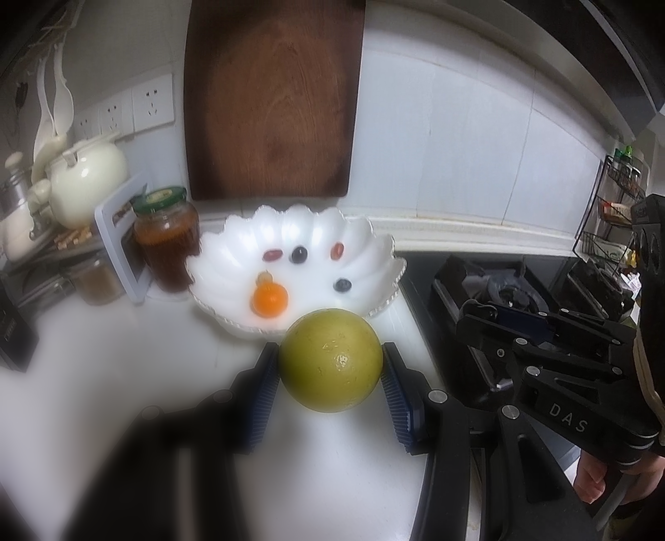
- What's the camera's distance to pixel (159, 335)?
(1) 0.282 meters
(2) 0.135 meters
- 1
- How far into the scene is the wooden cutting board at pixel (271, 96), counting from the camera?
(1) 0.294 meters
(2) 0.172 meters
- 1
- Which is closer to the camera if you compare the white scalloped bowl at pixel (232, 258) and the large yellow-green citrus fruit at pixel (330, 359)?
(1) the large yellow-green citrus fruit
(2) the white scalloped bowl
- 1
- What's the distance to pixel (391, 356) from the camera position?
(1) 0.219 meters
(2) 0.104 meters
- 2
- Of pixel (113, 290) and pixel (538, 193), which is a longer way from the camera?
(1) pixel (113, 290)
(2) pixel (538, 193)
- 2
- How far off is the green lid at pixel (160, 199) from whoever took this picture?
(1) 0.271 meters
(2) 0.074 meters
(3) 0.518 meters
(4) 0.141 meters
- 1
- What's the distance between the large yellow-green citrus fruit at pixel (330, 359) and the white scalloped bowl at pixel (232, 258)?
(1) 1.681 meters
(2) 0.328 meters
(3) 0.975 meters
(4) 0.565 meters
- 2
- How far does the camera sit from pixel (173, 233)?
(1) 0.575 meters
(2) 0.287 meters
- 2
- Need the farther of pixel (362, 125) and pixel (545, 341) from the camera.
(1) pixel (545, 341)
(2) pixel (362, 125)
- 2
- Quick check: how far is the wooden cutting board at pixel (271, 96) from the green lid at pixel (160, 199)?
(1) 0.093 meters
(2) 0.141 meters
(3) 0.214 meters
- 3
